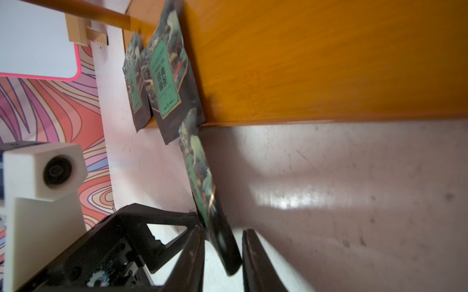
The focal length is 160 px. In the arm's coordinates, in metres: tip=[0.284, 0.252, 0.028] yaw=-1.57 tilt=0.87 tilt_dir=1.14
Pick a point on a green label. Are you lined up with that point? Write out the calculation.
Green label: at (168, 98)
Going straight down, the gripper lands at: (227, 239)
Offset right in the image ≈ -0.070 m
Offset up in the image ≈ 0.080 m
Image right, in the arm's axes = (cos(yaw), sin(yaw)) = (cos(-1.57), sin(-1.57)) = (0.001, -1.000)
Image up, in the arm's axes = (-sin(yaw), cos(yaw)) = (1.000, 0.001)
Move = offset right · image right + offset up · image up = -0.070 · (0.001, -1.000) + 0.080 · (1.000, 0.001) = (0.080, 0.070) m
New position = tip + move = (0.284, 0.252) + (0.080, 0.070) = (0.364, 0.322) m
Length of the move = √(0.080² + 0.070²) = 0.106 m
Lined up (within 0.02 m)? 0.106 ≥ 0.02, so no
